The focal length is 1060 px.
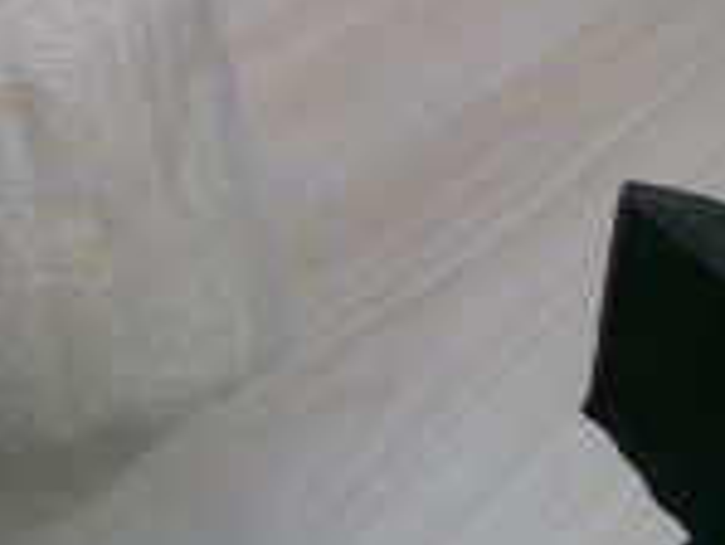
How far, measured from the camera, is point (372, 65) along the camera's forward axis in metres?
0.226

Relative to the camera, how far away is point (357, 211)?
22.1cm

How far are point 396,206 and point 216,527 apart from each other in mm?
75

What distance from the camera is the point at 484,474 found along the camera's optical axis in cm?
23.4

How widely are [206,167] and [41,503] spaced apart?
0.259ft

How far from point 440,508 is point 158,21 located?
13.0 cm

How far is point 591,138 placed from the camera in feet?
0.848

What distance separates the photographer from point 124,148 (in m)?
0.126

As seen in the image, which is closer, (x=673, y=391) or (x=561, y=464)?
(x=673, y=391)

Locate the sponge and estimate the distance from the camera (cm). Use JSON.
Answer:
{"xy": [51, 148], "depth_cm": 12.3}

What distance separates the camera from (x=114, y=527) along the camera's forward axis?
0.188m

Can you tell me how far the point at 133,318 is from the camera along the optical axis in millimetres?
125

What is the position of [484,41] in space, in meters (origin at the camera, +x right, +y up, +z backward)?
(0.026, 0.052, -0.243)

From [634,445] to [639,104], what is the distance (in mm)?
181

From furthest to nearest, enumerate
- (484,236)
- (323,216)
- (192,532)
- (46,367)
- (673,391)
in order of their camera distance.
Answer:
1. (484,236)
2. (323,216)
3. (192,532)
4. (46,367)
5. (673,391)

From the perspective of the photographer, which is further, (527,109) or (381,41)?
(527,109)

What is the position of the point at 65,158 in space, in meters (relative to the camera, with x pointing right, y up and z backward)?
(-0.036, 0.014, -0.123)

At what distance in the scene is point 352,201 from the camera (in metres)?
0.221
